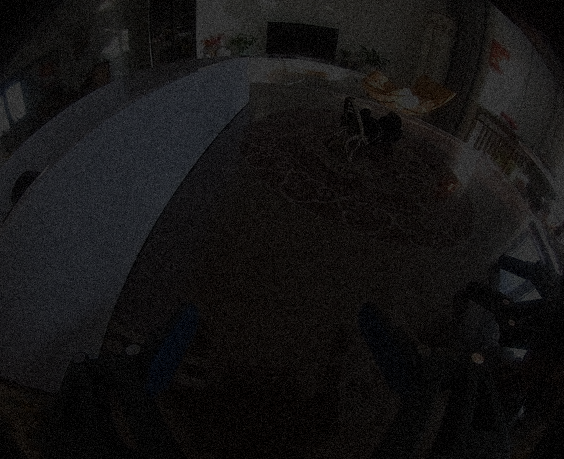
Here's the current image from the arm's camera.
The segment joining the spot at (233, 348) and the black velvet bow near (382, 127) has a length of 32.9 cm.
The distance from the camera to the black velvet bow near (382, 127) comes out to 26.0 cm.
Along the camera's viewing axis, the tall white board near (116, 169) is 10.3 cm out.
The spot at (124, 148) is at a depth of 10.4 cm.
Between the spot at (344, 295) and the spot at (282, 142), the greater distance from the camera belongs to the spot at (282, 142).
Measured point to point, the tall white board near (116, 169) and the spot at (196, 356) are 12.4 cm apart.
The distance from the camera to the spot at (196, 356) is 10.9 cm.
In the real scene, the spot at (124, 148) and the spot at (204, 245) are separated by 9.2 cm, point to point.
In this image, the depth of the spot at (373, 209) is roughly 19.2 cm.
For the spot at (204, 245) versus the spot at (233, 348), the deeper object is the spot at (204, 245).
